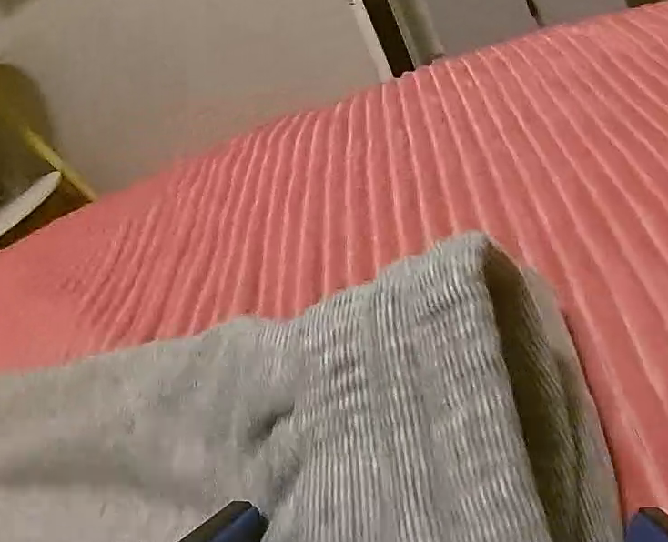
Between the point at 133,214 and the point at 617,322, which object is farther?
the point at 133,214

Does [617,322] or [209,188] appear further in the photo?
[209,188]

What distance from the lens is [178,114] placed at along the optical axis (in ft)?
6.45

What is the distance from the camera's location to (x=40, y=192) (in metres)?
1.85

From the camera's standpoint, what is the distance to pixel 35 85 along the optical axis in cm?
192.6

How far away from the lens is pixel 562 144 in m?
0.36

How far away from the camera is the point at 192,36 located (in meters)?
1.84

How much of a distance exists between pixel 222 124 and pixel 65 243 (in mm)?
1451

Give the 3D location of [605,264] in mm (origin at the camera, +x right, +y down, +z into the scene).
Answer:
(112, -4, 265)

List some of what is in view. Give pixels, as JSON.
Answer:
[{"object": "pants", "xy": [399, 468]}]

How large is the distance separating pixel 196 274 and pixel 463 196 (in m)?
0.17

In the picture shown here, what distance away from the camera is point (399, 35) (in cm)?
152.7

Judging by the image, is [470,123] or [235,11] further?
[235,11]

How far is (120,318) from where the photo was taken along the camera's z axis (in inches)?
16.15

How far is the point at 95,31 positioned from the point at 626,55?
1775 millimetres

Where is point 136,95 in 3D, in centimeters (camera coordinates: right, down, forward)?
(-60.5, -53.0, 193.9)

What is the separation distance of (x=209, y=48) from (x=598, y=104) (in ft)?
5.42

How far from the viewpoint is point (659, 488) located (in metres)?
0.17
